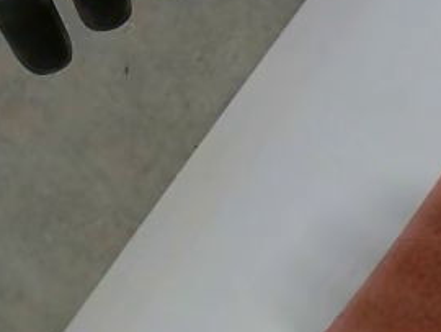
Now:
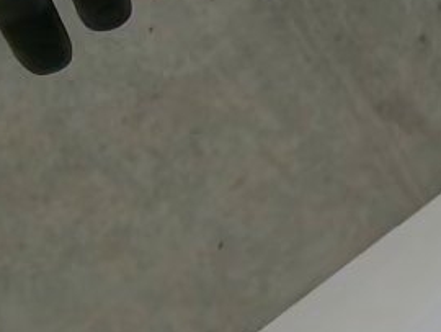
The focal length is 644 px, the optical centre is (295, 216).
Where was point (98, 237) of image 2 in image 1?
out of view
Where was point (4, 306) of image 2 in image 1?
out of view
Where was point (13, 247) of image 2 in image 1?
out of view
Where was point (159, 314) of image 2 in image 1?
[86, 162]
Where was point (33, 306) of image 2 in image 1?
out of view
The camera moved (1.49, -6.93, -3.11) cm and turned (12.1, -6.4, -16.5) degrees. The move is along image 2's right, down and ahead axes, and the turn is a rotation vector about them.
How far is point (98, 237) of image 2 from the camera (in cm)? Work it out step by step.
In image 1: out of view, so can't triangulate
Depth by eye: about 65.2 cm
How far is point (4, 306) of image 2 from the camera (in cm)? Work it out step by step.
In image 1: out of view, so can't triangulate
Depth by eye: about 64.2 cm
